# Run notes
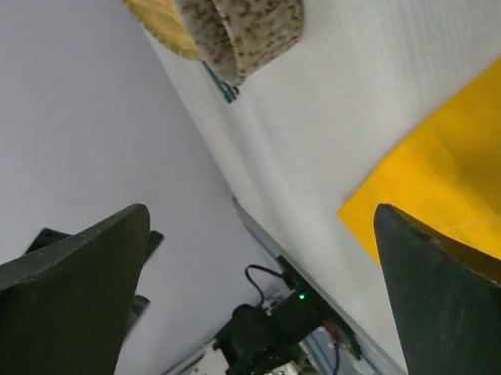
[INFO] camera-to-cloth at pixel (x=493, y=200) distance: 14 centimeters
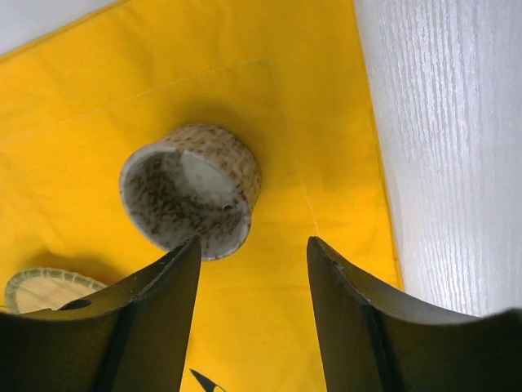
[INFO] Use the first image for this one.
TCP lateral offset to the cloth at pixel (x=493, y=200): right by 8 centimeters
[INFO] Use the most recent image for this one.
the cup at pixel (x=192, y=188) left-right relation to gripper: left
